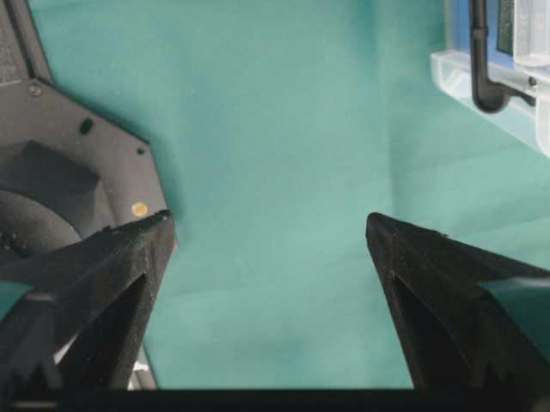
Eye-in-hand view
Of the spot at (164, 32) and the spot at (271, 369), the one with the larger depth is the spot at (271, 369).
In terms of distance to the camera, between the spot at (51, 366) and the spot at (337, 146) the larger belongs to the spot at (337, 146).
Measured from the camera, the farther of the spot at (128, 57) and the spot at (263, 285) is the spot at (263, 285).
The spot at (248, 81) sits 39.9 cm from the camera.
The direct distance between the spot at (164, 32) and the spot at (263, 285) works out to 22.4 cm.
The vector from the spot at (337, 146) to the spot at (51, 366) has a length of 35.4 cm.
